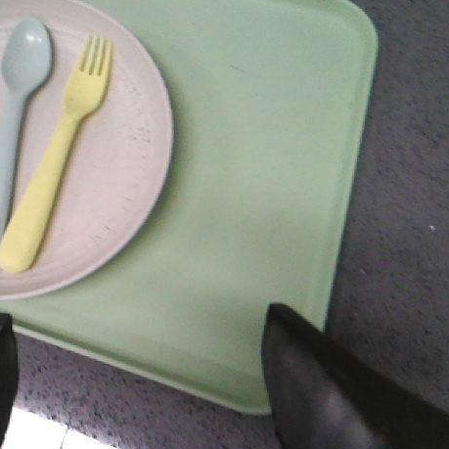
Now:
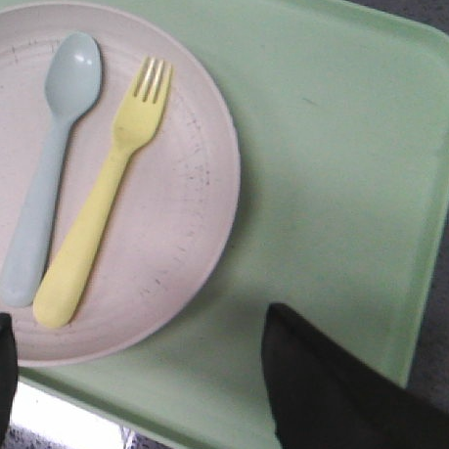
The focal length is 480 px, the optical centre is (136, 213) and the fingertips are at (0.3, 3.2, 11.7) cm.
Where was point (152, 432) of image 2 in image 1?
[105, 356]
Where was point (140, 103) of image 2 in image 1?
[86, 76]
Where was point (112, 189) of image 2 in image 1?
[63, 151]
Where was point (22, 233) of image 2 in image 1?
out of view
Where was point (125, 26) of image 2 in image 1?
[70, 11]
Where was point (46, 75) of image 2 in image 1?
[2, 57]
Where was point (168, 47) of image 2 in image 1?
[108, 26]
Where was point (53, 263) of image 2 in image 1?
[14, 218]
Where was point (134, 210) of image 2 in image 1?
[85, 169]
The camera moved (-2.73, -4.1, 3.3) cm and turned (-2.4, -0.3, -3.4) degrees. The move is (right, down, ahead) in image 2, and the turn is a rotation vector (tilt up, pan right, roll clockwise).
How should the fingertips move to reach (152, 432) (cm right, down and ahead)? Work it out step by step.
Same point in image 1: (105, 356)
Lens distortion: small
Without the rotation = (105, 356) rotated by (2.4, 0.3, 3.4) degrees = (100, 332)
Shift in y = 332 − 432 = -100 px
Pixels from centre = 332 − 213 = 119 px
Depth = (focal length × move down − pixels from centre × move ahead) ÷ shift = (480 × (-4.1) − 119 × 3.3) ÷ (-100) = (-1968 − 392.7) ÷ (-100) = -2360.7 ÷ (-100) = 23.6 cm
Right of the camera = (x − centre x) × depth ÷ focal length = (152 − 136) × 23.6 ÷ 480 = 0.8 cm
Down from the camera = (y − centre y) × depth ÷ focal length = (432 − 213) × 23.6 ÷ 480 = 10.8 cm
From the fingertips = (right, down, depth) − fingertips = (0.8, 10.8, 23.6) − (0.3, 3.2, 11.7) = (0.5, 7.6, 11.9) cm
Would closing now pinch that exact spot? no
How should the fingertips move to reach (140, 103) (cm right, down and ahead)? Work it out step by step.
Same point in image 1: (86, 76)
Lens distortion: small
Without the rotation = (86, 76) rotated by (2.4, 0.3, 3.4) degrees = (97, 51)
Shift in y = 51 − 103 = -52 px
Pixels from centre = 51 − 213 = -162 px
Depth = (focal length × move down − pixels from centre × move ahead) ÷ shift = (480 × (-4.1) − (-162) × 3.3) ÷ (-52) = (-1968 − (-534.6)) ÷ (-52) = -1433.4 ÷ (-52) = 27.6 cm
Right of the camera = (x − centre x) × depth ÷ focal length = (140 − 136) × 27.6 ÷ 480 = 0.2 cm
Down from the camera = (y − centre y) × depth ÷ focal length = (103 − 213) × 27.6 ÷ 480 = -6.3 cm
From the fingertips = (right, down, depth) − fingertips = (0.2, -6.3, 27.6) − (0.3, 3.2, 11.7) = (-0.1, -9.5, 15.9) cm
Would closing now pinch that exact spot? no
